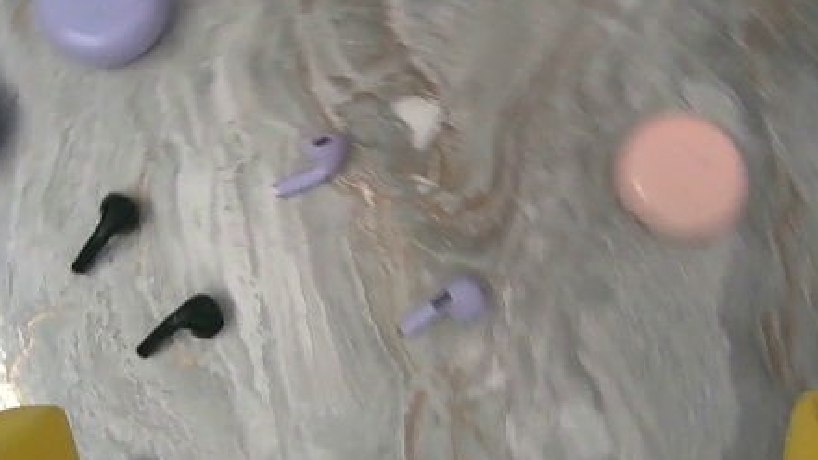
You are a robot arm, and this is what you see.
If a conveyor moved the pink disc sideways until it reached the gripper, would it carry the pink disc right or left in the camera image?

left

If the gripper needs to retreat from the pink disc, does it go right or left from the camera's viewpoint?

left

